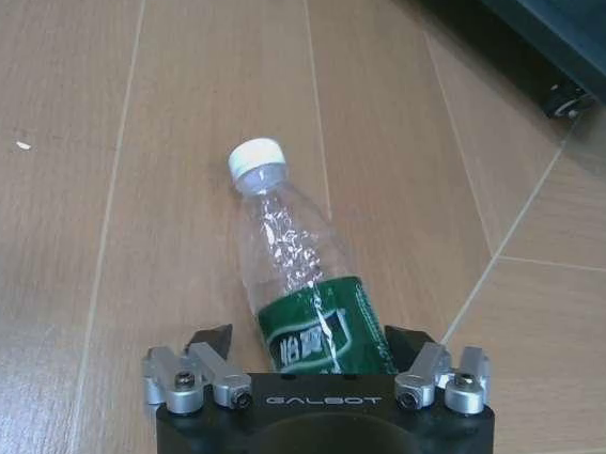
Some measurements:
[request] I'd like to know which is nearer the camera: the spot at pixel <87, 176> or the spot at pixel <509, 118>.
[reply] Going with the spot at pixel <87, 176>.
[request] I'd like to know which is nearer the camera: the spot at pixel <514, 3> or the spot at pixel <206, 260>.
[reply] Going with the spot at pixel <206, 260>.
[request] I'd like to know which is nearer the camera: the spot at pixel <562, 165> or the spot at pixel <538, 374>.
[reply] Going with the spot at pixel <538, 374>.
